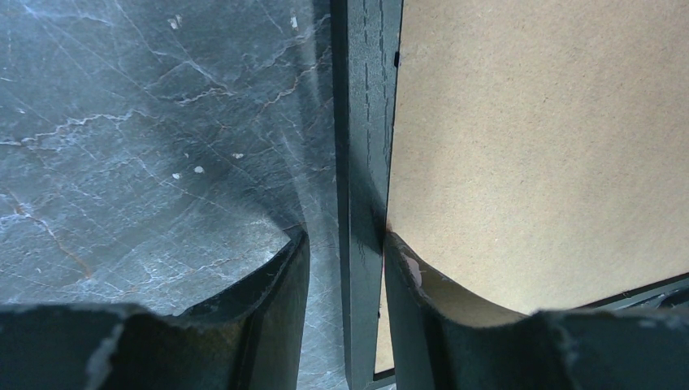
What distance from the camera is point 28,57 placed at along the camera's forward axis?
8.3 cm

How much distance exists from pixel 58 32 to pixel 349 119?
0.077 m

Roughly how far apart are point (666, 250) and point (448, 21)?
0.265m

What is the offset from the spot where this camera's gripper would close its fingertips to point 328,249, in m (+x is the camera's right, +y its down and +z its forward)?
(-0.008, 0.006, 0.009)

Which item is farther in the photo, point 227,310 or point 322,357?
point 322,357

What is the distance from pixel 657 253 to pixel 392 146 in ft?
0.815

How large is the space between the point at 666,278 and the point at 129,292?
0.380 metres

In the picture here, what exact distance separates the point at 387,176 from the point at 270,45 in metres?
0.062

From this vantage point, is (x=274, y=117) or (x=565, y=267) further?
(x=565, y=267)

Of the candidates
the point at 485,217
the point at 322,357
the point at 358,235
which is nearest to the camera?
the point at 358,235

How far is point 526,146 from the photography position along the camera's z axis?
15.1 centimetres

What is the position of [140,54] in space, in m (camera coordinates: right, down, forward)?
(-0.054, -0.037, 0.090)

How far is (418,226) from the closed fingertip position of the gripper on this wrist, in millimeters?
37

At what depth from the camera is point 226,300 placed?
3.13 inches

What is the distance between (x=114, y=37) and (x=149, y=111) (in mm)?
20

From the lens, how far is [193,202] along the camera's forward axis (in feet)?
0.401

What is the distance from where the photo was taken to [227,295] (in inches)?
3.30

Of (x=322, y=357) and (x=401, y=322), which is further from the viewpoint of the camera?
(x=322, y=357)

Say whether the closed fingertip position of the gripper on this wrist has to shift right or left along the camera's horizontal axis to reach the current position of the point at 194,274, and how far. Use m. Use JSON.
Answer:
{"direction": "left", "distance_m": 0.062}

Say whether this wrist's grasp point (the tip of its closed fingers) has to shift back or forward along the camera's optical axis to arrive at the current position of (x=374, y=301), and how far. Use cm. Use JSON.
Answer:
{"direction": "forward", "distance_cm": 3.6}

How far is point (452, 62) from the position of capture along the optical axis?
0.378ft

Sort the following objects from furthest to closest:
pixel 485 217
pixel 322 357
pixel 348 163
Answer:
pixel 322 357 > pixel 485 217 > pixel 348 163

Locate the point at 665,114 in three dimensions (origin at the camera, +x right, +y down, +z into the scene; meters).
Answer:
(0.147, -0.038, 0.162)

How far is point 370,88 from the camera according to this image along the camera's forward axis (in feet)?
0.359

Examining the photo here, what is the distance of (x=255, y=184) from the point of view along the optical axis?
0.411ft

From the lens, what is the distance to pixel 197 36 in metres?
0.091

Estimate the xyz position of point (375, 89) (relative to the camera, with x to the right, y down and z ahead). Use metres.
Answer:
(0.008, -0.033, 0.110)
